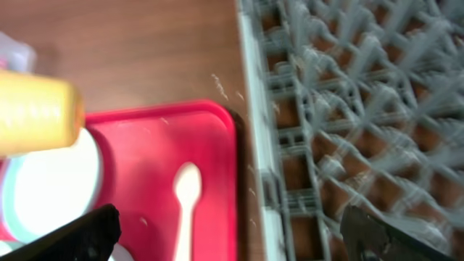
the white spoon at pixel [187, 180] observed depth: 30.6 cm
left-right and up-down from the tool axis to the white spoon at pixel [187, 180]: Left by 5.6 cm, down by 11.6 cm
